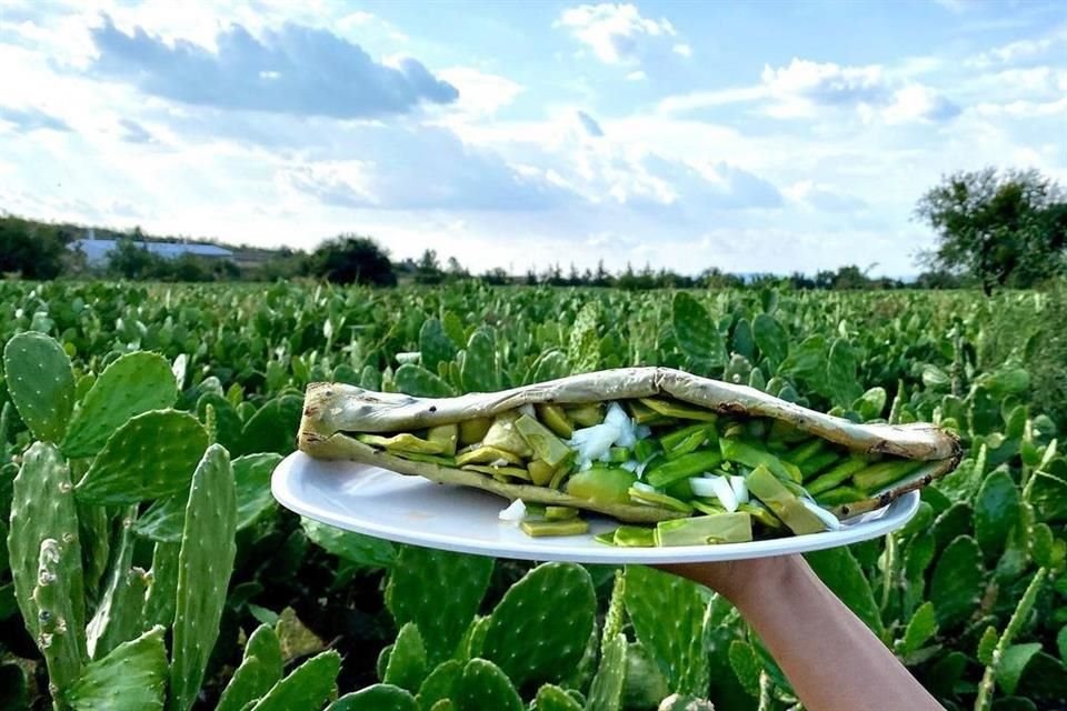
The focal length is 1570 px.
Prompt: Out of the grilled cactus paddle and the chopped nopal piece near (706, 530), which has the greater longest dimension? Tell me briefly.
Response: The grilled cactus paddle.

